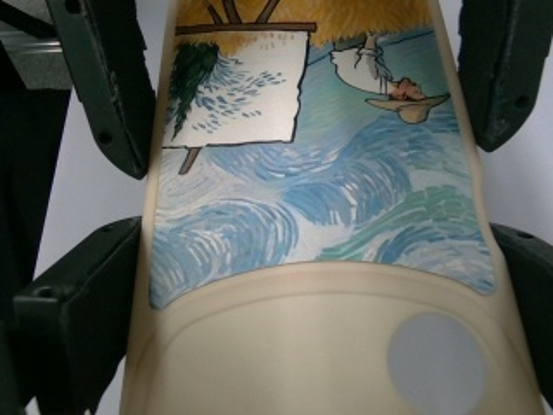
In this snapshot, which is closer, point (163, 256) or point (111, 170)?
point (163, 256)

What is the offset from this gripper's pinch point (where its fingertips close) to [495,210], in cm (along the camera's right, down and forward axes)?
(10.3, -0.5, 7.7)

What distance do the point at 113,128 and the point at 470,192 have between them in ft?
0.267

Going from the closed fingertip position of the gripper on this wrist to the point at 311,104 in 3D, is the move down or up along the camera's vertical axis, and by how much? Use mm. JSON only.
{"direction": "up", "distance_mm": 30}

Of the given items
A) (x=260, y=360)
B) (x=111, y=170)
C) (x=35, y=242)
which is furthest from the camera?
(x=35, y=242)

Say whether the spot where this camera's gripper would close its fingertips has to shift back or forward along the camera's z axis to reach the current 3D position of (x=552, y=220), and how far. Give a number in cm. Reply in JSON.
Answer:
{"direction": "forward", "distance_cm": 7.4}

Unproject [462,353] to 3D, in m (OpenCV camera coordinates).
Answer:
(0.032, 0.025, 0.066)

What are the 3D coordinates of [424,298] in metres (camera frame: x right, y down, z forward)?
(0.027, 0.016, 0.068)

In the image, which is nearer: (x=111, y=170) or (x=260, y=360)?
(x=260, y=360)

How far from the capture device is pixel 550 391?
66 mm

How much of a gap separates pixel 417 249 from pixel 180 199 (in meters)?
0.048

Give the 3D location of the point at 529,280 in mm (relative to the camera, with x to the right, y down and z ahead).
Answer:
(47, 14, 69)

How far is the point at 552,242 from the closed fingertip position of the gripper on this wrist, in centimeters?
14.5

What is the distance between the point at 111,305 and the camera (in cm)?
6.8

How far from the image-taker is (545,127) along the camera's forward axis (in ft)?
0.683

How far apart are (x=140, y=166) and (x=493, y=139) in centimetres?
7.8

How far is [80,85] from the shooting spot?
0.084 metres

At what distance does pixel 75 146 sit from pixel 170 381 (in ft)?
0.610

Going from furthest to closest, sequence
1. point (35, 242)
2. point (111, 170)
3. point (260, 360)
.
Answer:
point (35, 242) > point (111, 170) > point (260, 360)

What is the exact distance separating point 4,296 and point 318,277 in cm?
29.8

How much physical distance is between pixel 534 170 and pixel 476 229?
15.9 centimetres

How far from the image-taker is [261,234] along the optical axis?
2.88 inches

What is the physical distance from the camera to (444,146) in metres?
0.079

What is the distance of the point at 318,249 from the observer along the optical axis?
7.1 centimetres

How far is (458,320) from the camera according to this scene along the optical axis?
68 mm

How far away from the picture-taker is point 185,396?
0.064 metres
